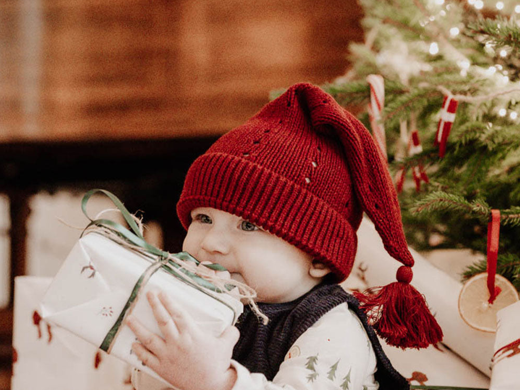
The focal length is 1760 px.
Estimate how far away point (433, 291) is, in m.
1.66
